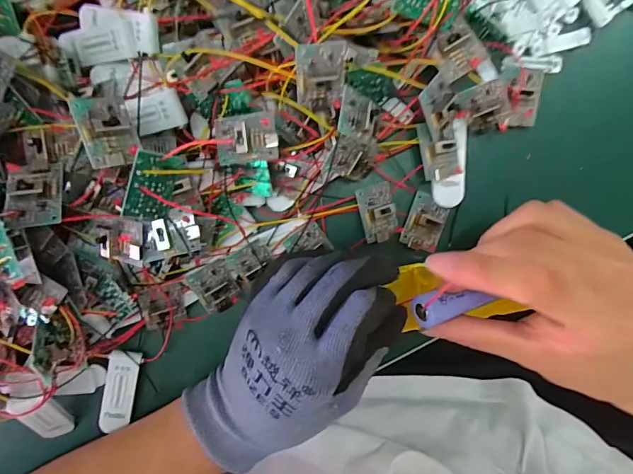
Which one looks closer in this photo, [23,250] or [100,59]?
[23,250]

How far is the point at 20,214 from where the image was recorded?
192mm

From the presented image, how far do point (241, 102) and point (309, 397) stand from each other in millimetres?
160

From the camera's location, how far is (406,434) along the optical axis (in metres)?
0.39

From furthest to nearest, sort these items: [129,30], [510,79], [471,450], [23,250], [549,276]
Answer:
1. [471,450]
2. [510,79]
3. [129,30]
4. [23,250]
5. [549,276]

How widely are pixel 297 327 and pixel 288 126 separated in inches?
4.46

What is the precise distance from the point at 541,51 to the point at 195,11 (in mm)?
214

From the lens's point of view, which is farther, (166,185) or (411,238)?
(411,238)

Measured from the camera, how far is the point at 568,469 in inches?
13.94

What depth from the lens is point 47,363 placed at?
22.9 centimetres

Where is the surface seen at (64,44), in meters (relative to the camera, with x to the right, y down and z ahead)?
(-0.145, -0.110, 0.232)

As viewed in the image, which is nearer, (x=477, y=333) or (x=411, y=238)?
(x=477, y=333)

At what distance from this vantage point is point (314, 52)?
0.20 meters

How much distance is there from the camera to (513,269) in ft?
0.56

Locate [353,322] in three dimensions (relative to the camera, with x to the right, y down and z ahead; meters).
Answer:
(0.018, 0.042, 0.197)

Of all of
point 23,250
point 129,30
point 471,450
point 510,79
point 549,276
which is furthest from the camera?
point 471,450

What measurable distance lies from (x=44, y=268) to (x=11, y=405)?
0.10m

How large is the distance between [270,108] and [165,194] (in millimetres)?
74

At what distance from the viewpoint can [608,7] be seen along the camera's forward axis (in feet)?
0.81

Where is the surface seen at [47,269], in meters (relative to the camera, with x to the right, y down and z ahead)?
(-0.145, 0.017, 0.217)

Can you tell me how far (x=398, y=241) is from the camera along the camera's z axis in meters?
0.27

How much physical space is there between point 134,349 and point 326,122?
0.655 ft

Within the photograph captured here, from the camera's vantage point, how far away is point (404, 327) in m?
0.23
